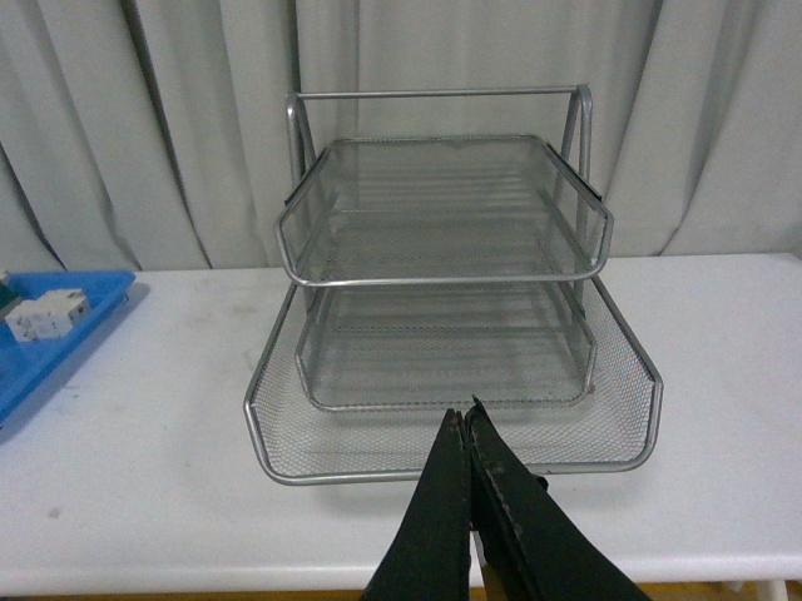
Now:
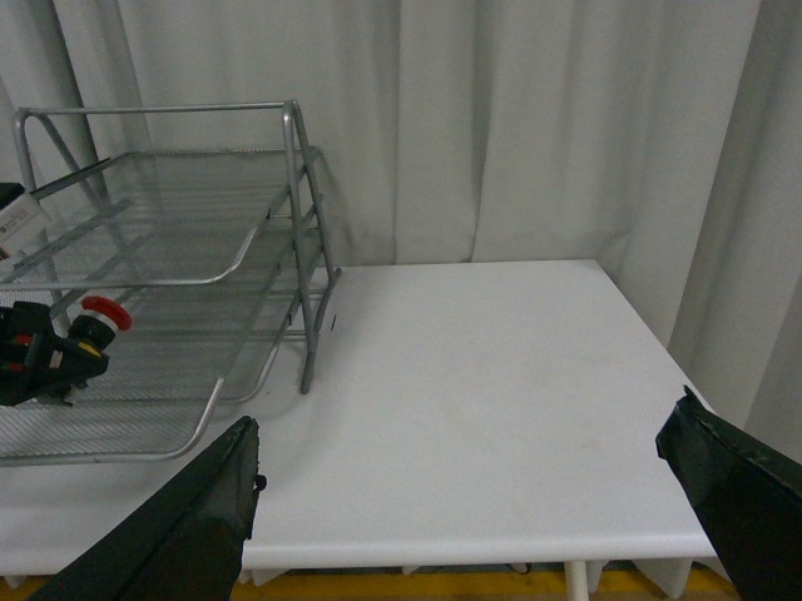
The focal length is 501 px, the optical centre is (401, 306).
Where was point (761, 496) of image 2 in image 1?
on the gripper
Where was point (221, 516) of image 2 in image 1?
on the gripper
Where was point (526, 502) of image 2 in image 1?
hidden
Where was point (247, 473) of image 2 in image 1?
on the gripper
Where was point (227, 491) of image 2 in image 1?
on the gripper
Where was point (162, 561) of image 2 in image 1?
on the gripper
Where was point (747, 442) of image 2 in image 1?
on the gripper
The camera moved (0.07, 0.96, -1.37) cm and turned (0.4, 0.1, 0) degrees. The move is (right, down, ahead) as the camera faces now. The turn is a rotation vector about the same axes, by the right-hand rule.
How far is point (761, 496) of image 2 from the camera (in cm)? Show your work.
Same point in image 1: it moves with the camera, so can't triangulate
Depth ≈ 7.6 cm
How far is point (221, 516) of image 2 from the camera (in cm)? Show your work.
Same point in image 1: it moves with the camera, so can't triangulate
Depth ≈ 8.3 cm
